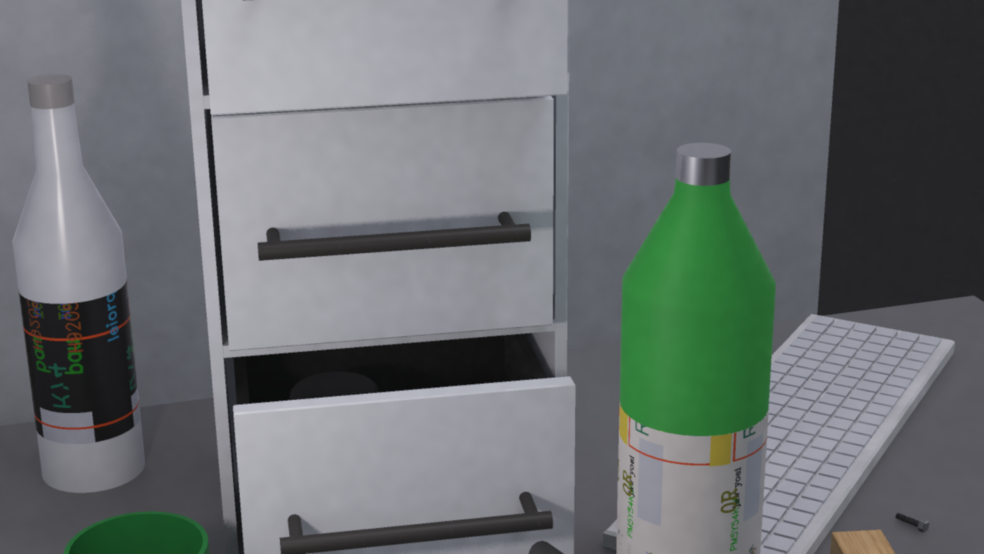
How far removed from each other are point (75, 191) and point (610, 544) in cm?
44.3

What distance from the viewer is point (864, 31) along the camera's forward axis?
212.56 inches

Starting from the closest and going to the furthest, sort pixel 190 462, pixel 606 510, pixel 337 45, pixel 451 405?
pixel 337 45
pixel 451 405
pixel 606 510
pixel 190 462

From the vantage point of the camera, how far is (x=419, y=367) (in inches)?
45.07

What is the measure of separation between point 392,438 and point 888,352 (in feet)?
1.832

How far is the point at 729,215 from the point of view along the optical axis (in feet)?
2.926

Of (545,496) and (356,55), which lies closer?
(356,55)

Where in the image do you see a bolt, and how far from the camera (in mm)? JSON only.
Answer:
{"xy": [913, 522], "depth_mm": 1112}

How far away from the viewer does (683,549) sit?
0.937 m

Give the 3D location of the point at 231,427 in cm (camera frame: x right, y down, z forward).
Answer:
(-19.8, 11.4, 121.5)

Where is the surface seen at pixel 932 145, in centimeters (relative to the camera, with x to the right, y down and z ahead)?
(114.6, -34.1, 415.1)

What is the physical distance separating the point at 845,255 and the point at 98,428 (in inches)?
97.72

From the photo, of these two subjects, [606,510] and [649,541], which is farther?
[606,510]

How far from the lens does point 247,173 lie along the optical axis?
950 mm

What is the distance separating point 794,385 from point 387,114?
1.620ft

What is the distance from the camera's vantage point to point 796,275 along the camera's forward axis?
1.826 m

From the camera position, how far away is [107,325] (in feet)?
3.734

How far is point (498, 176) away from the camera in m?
0.979
